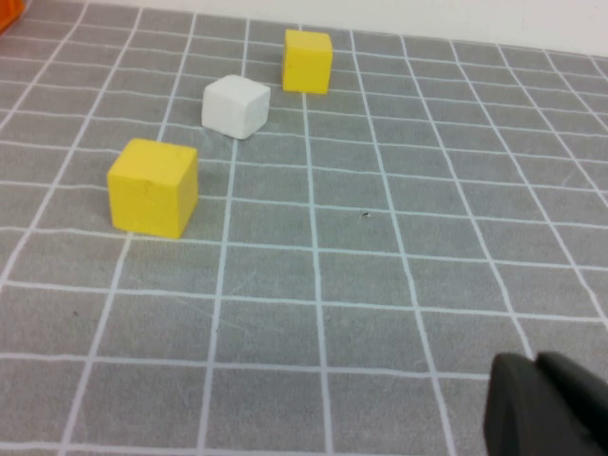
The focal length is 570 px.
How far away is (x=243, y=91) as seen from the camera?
0.388 meters

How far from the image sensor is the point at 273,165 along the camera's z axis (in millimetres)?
382

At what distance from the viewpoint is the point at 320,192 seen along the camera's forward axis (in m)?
0.366

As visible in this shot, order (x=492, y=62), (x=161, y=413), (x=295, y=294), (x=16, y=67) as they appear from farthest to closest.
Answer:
(x=492, y=62)
(x=16, y=67)
(x=295, y=294)
(x=161, y=413)

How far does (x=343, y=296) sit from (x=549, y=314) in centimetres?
11.0

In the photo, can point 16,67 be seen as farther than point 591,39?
No

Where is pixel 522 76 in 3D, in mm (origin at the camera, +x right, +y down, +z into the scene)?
(205, -153, 541)

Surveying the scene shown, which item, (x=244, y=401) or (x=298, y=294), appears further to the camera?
(x=298, y=294)

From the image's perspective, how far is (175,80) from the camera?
45.5 centimetres

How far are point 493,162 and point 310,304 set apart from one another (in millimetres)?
205

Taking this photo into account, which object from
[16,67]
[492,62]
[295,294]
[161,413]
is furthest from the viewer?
[492,62]

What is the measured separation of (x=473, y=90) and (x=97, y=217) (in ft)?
1.123

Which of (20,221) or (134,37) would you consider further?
(134,37)

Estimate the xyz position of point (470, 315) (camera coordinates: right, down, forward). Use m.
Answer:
(0.087, 0.039, 0.300)

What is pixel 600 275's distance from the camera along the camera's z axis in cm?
33.6

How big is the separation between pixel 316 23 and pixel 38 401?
1.505 ft

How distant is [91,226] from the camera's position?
31.4 centimetres

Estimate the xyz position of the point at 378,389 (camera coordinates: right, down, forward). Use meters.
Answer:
(0.034, 0.066, 0.258)

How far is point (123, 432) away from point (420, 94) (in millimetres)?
370

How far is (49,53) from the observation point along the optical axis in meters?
0.463

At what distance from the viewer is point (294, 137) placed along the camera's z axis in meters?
0.413

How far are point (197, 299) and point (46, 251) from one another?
0.083 meters

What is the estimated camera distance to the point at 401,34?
23.02 inches
